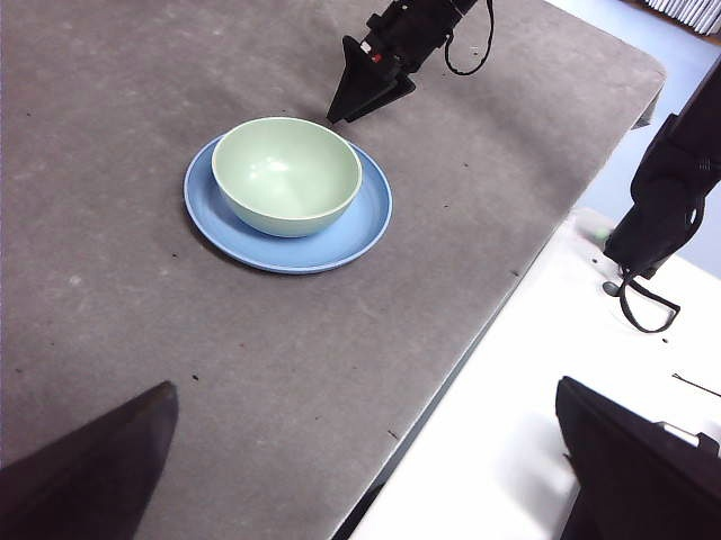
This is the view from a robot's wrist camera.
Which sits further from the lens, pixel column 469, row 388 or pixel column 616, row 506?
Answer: Pixel column 469, row 388.
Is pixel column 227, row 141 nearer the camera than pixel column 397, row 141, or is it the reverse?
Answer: Pixel column 227, row 141.
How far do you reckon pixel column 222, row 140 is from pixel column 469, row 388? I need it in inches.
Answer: ~12.4 in.
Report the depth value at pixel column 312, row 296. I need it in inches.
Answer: ~18.1 in.
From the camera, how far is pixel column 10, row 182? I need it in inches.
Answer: ~18.7 in.
